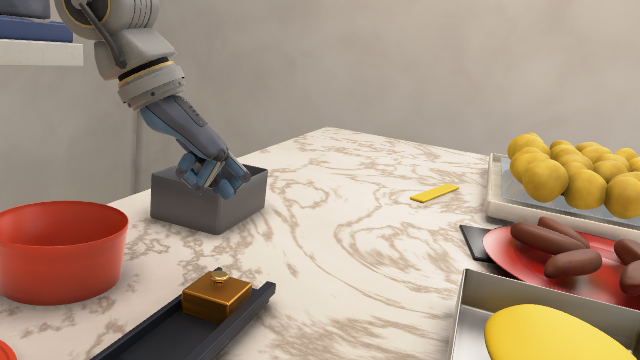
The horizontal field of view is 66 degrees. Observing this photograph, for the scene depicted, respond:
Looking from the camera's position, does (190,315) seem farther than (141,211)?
No

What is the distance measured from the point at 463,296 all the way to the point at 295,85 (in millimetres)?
2119

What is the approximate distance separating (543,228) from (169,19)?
8.263 feet

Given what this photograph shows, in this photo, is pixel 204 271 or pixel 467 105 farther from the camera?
pixel 467 105

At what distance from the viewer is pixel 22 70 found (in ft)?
7.260

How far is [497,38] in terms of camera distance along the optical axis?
226.1 cm

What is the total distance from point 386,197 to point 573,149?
0.526m

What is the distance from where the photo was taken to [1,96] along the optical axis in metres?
2.143

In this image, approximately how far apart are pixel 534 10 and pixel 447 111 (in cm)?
57.4

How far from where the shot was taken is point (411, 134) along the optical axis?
8.145 feet

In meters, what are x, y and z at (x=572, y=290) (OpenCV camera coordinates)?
(0.372, 0.163, 0.727)

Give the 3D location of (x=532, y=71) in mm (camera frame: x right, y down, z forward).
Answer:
(965, -493, 2243)

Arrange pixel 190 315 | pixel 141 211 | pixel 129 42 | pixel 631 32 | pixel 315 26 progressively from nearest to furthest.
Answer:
pixel 129 42 < pixel 190 315 < pixel 141 211 < pixel 631 32 < pixel 315 26

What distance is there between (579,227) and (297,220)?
0.542 m

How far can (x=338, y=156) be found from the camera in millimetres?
1428

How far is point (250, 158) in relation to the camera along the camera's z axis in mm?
1270

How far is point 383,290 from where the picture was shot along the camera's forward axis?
661 millimetres

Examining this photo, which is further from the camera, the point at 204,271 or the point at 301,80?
the point at 301,80

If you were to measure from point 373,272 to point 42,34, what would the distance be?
2.581 feet

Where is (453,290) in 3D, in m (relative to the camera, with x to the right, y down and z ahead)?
(0.186, 0.154, 0.688)

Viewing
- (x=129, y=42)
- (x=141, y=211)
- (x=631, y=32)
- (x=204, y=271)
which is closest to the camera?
(x=129, y=42)

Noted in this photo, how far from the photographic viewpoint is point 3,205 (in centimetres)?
226.3

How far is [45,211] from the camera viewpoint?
24.38 inches
